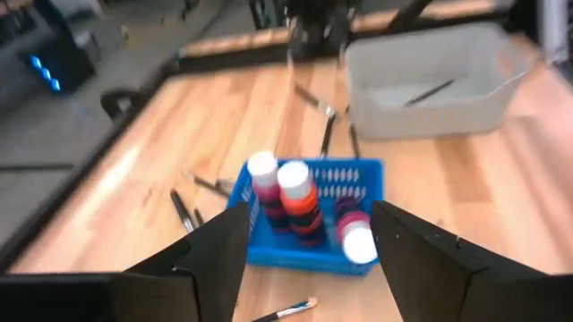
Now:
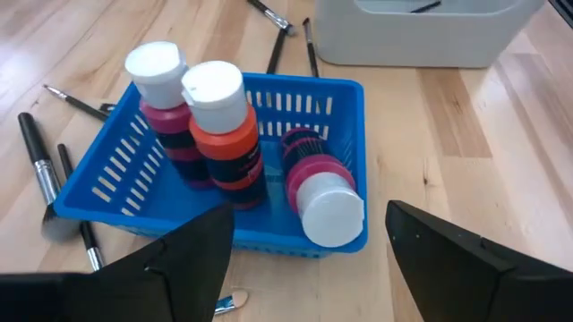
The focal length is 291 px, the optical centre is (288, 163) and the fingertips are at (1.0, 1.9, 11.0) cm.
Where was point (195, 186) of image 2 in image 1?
[279, 232]
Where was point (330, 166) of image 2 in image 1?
[360, 217]
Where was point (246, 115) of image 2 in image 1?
[311, 188]
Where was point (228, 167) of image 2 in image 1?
[301, 219]
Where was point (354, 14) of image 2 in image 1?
[375, 111]
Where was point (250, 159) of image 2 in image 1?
[313, 214]
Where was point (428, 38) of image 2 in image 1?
[436, 118]
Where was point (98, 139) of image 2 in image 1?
[229, 205]
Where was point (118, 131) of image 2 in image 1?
[235, 199]
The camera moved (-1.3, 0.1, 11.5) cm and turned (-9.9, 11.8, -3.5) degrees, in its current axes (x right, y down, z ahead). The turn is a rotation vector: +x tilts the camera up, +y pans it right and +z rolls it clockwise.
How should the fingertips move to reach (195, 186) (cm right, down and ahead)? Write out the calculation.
Match in image 1: (279, 232)
Lens distortion: small
Corrected for the turn = (279, 232) rotated by (9.9, -11.8, 3.5) degrees = (216, 179)
Parallax in x = 216 - 195 = 21 px
Pixels from centre = 216 - 288 = -72 px
Depth = (focal length * move right - pixels from centre * move ahead) / parallax = (291 * (-1.3) - (-72) * 11.5) / 21 = (-378.3 - (-828)) / 21 = 449.7 / 21 = 21.4 cm
Right of the camera = (x - centre x) * depth / focal length = (195 - 288) * 21.4 / 291 = -6.8 cm
Down from the camera = (y - centre y) * depth / focal length = (186 - 163) * 21.4 / 291 = 1.7 cm
From the fingertips = (right, down, depth) - fingertips = (-6.8, 1.7, 21.4) - (1.0, 1.9, 11.0) = (-7.8, -0.2, 10.4) cm
Between the fingers? no
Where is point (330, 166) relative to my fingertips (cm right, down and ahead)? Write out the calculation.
Match in image 1: (360, 217)
Lens distortion: small
Corrected for the turn = (360, 217) rotated by (9.9, -11.8, 3.5) degrees = (296, 167)
Parallax in x = 296 - 330 = -34 px
Pixels from centre = 296 - 288 = 8 px
Depth = (focal length * move right - pixels from centre * move ahead) / parallax = (291 * (-1.3) - 8 * 11.5) / (-34) = (-378.3 - 92) / (-34) = -470.3 / (-34) = 13.8 cm
Right of the camera = (x - centre x) * depth / focal length = (330 - 288) * 13.8 / 291 = 2.0 cm
Down from the camera = (y - centre y) * depth / focal length = (166 - 163) * 13.8 / 291 = 0.1 cm
From the fingertips = (right, down, depth) - fingertips = (2.0, 0.1, 13.8) - (1.0, 1.9, 11.0) = (1.0, -1.8, 2.8) cm
Between the fingers? no
